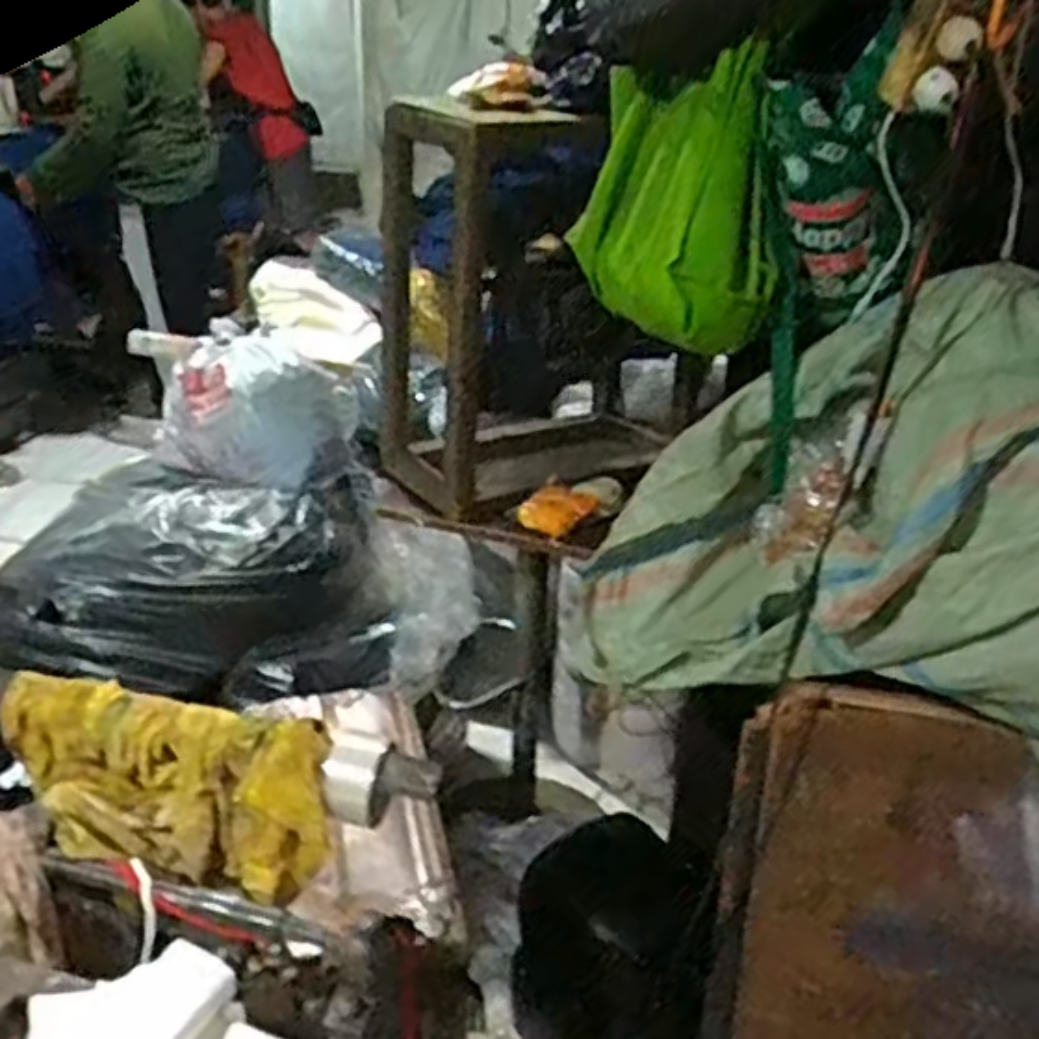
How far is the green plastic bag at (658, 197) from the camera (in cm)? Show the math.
Edge pixels: (725, 50), (737, 351)
True size ~ 33.1 cm
Size in pixels = sqrt((737 - 725)**2 + (351 - 50)**2) = 301 px
Focal length ~ 1070 px
Distance = focal length * true size / size in pixels = 1070 * 33.1 / 301 = 117.7 cm
